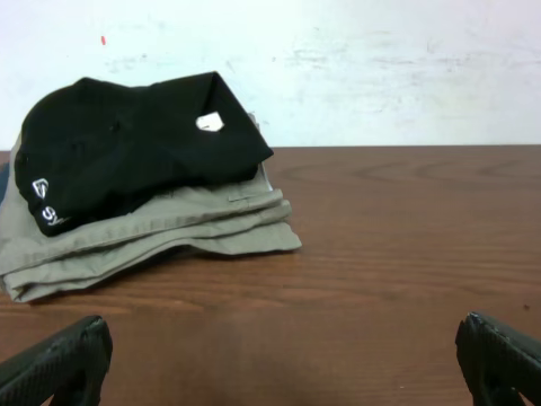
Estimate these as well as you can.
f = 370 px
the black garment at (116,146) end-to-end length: 9 in
